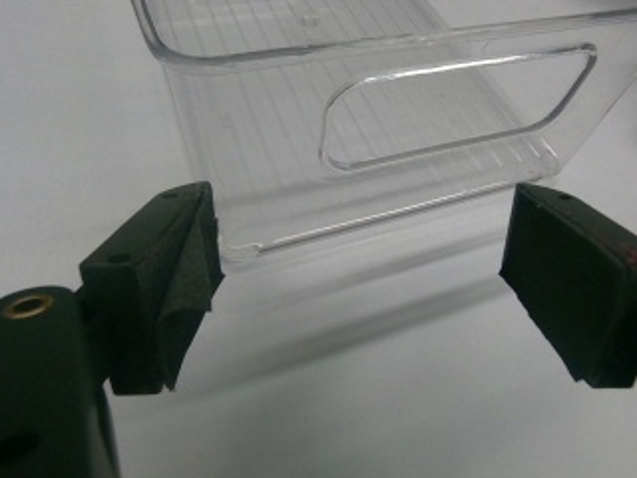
**Say how much deeper pixel (x=419, y=106) sits than pixel (x=530, y=218).**
10.2 cm

**Give the depth of pixel (x=544, y=251) relative to the camera.**
9.1 cm

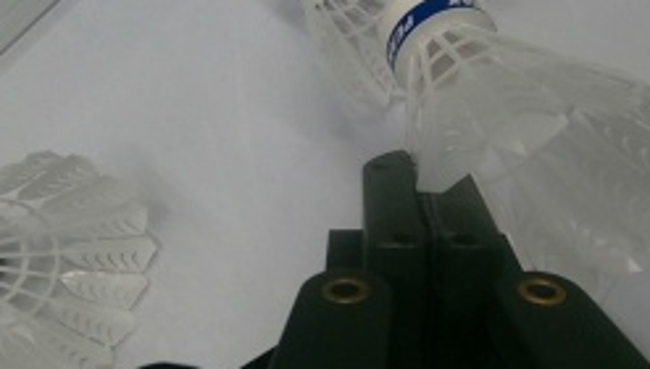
**Say how much deeper pixel (x=196, y=172) sits than pixel (x=288, y=275).**
2.6 cm

**Give the depth of pixel (x=75, y=238) relative to the camera.**
19.1 cm

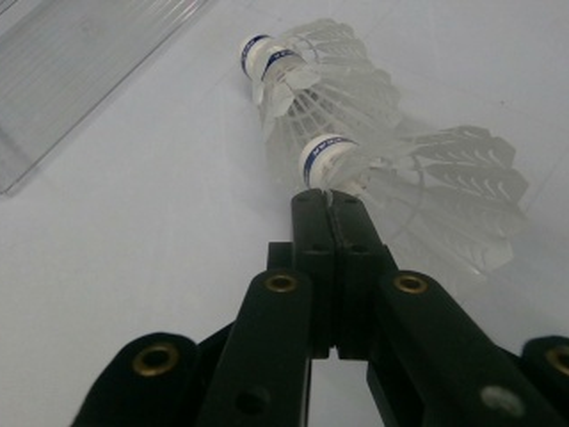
**Say how much deeper pixel (x=68, y=56) sits than pixel (x=207, y=274).**
10.4 cm

**Give the depth of pixel (x=36, y=344) relative to the camera.**
19.4 cm

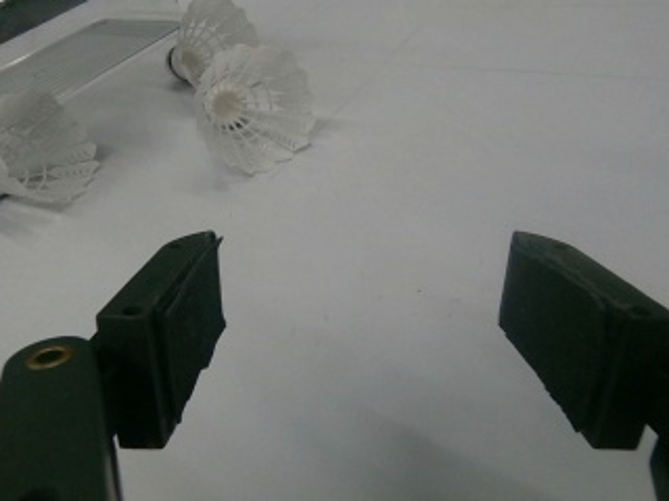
**Give the depth of pixel (x=318, y=276) relative to the camera.**
18.3 cm

